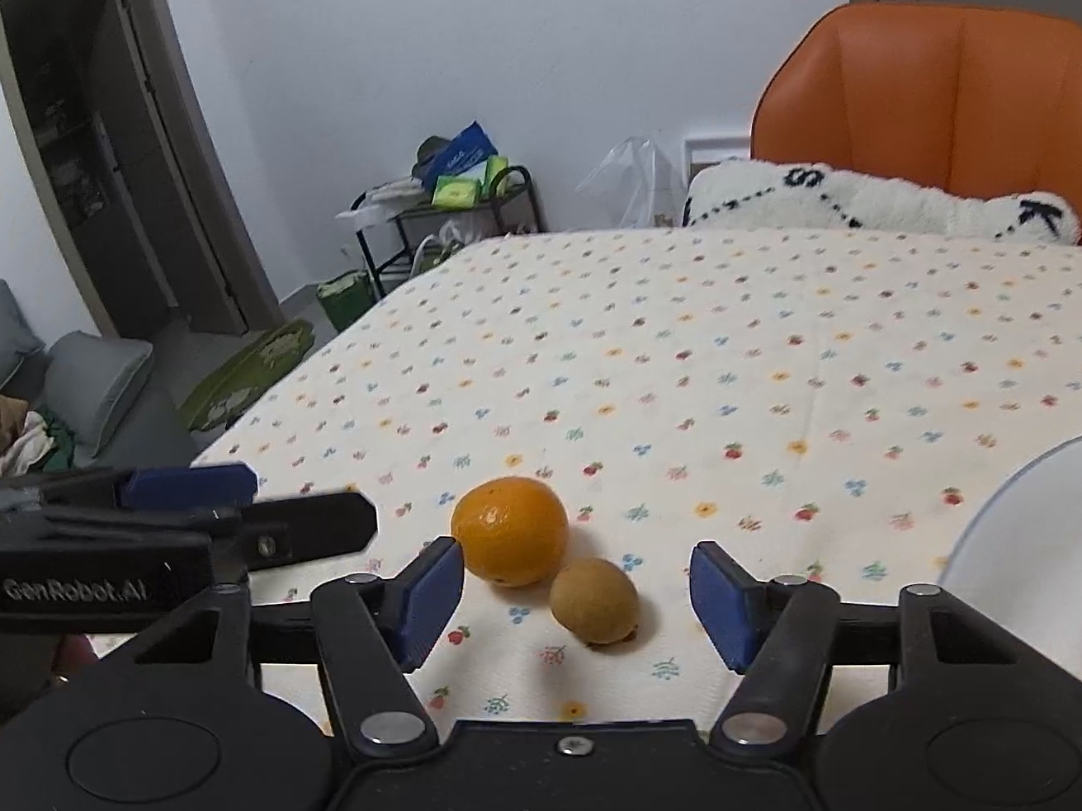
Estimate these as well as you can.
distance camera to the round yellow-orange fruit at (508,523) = 189 millimeters
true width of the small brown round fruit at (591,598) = 28 millimeters
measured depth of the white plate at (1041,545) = 133 millimeters
